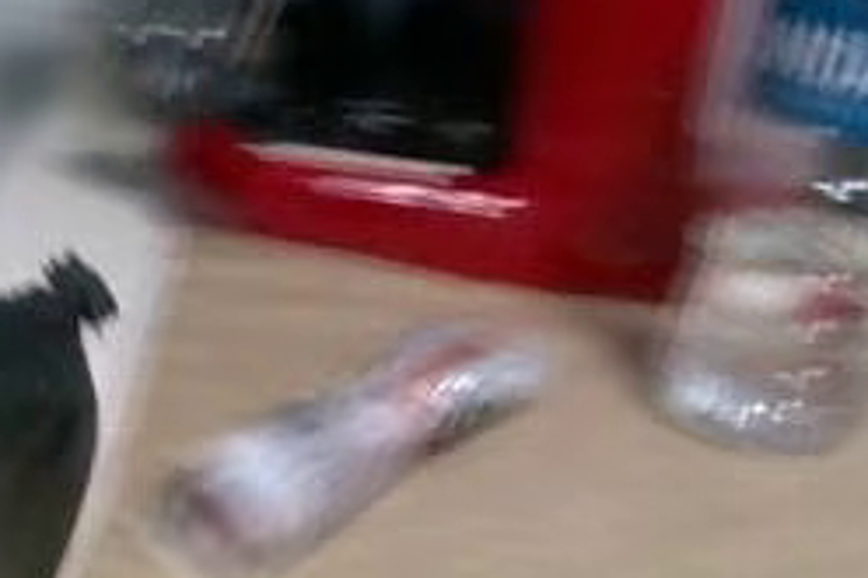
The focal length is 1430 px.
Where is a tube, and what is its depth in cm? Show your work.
Location: (341, 436)
Opposite edges: (322, 393), (377, 499)
Span in the image = sqrt((377 - 322)**2 + (499 - 393)**2) = 119 px
Actual span ~ 3.0 cm
Depth = focal length * actual span / span in the image = 1430 * 3.0 / 119 = 36.1 cm
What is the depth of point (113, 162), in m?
0.630
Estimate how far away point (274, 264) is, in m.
0.519
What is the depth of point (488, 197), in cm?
52.9
